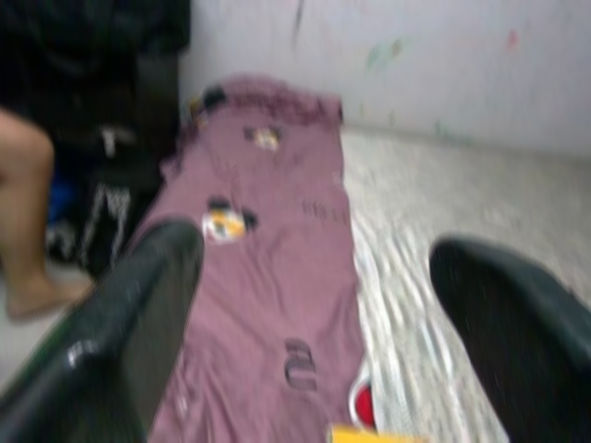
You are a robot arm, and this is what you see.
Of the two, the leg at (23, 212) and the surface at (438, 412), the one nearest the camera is the surface at (438, 412).
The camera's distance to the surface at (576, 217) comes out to 41.0 inches.
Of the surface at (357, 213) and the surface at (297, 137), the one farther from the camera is the surface at (297, 137).
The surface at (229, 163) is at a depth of 37.4 inches.
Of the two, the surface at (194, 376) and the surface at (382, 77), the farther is the surface at (382, 77).
